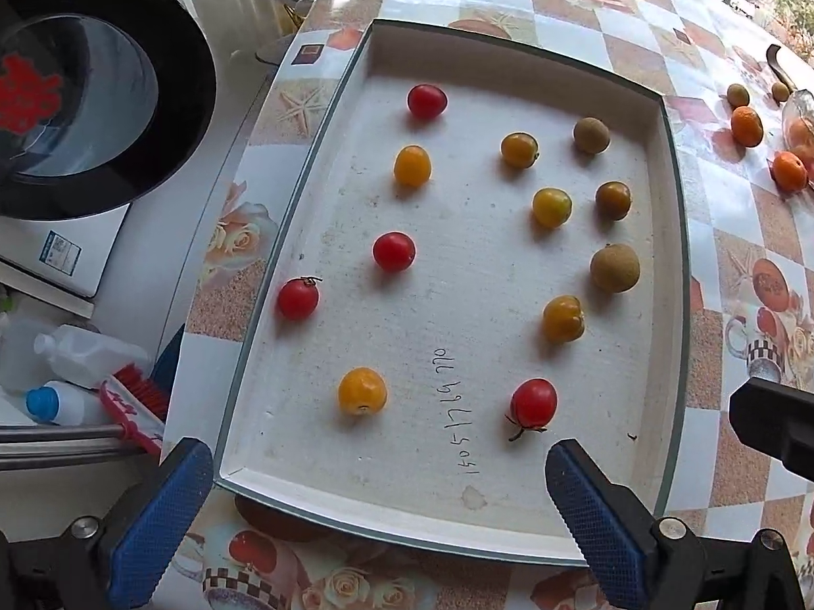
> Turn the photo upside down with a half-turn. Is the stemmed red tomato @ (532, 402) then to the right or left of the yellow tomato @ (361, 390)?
left
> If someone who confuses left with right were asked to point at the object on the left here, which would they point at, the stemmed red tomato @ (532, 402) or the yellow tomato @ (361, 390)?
the stemmed red tomato
